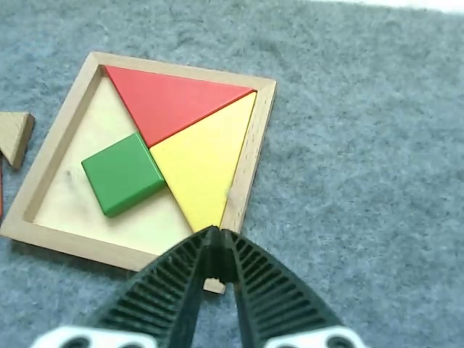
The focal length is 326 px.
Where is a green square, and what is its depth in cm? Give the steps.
Position in the image: (121, 173)
Edges: (94, 191), (153, 158)
Span in pixels = √((153 - 94)² + (191 - 158)²) = 68 px
True span ≈ 3.4 cm
Distance from the camera = focal length · true span / span in pixels = 326 · 3.4 / 68 = 16.3 cm
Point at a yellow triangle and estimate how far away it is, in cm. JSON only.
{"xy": [204, 166], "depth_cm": 17.0}
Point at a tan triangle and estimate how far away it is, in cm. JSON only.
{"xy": [13, 135], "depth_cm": 18.7}
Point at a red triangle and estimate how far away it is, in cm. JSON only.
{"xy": [170, 98], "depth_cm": 18.8}
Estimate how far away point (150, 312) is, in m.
0.08
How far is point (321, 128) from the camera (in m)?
0.18
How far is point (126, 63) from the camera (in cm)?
20.2
